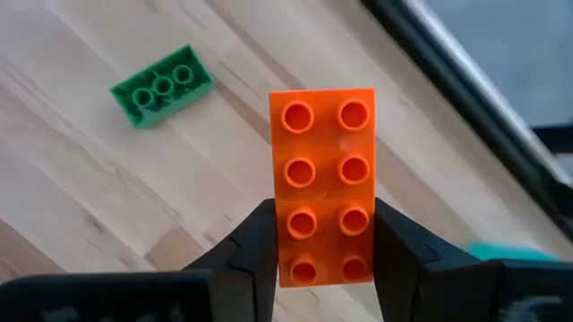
When painting this scene from back to front, would the loose green block seen at [163, 85] be painted after the red-orange eight-stud block seen at [323, 169]? -> No.
If some code reports x(the loose green block seen at [163, 85]) < x(the red-orange eight-stud block seen at [323, 169]) for this photo, which way across the image, left or right, does its x-axis run? -> Right.
Would the claim 'the loose green block seen at [163, 85] sits to the left of the red-orange eight-stud block seen at [323, 169] from the camera's view' be a mistake? -> No.
Which of the loose green block seen at [163, 85] or the red-orange eight-stud block seen at [323, 169] has the larger y coordinate if y increases downward in the image? -> The red-orange eight-stud block.
